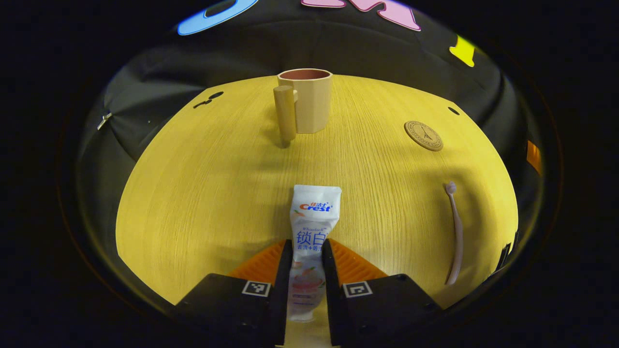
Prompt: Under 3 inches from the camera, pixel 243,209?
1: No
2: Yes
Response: 1: No

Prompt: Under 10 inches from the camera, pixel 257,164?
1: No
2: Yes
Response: 2: Yes

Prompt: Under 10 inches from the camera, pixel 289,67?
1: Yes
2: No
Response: 2: No

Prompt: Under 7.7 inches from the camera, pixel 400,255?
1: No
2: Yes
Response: 2: Yes

